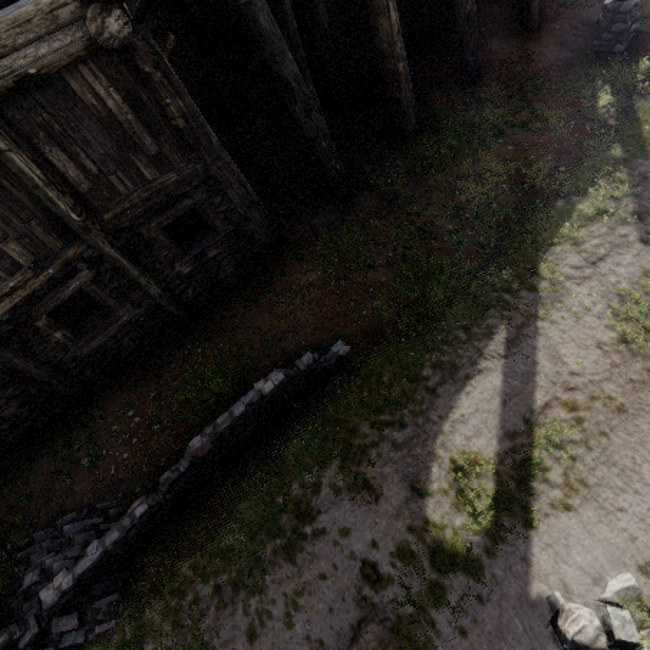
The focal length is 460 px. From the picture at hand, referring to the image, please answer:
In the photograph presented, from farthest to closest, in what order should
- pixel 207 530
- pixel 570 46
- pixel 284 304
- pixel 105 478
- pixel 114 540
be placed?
1. pixel 570 46
2. pixel 284 304
3. pixel 105 478
4. pixel 207 530
5. pixel 114 540

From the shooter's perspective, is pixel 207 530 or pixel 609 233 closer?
pixel 207 530

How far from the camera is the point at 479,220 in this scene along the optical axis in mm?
9046

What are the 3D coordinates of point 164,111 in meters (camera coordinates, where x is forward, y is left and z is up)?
(6.81, 2.58, 3.44)

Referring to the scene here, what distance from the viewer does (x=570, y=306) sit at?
7.65 meters

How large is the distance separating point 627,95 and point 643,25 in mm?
2912

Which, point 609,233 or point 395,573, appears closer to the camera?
point 395,573

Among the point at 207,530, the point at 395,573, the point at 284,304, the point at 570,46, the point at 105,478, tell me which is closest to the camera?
the point at 395,573

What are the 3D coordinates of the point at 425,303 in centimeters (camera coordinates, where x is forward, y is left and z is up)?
(788, -165, 41)

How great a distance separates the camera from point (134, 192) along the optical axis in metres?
7.25

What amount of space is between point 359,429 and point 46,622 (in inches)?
199

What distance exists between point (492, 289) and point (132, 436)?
22.5 ft

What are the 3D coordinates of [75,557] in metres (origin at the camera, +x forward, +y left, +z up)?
(7.00, 3.75, -3.42)

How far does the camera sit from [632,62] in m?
10.5

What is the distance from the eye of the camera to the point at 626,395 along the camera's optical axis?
22.2 feet

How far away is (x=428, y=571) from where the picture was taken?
6.19 meters

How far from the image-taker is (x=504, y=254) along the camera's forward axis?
28.0 ft

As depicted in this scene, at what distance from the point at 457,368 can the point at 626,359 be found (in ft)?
7.44

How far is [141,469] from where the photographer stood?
311 inches

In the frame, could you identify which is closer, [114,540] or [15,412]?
[114,540]

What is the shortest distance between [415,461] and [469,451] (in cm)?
75

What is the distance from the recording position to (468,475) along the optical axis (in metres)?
6.64

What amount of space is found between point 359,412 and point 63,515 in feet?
17.1
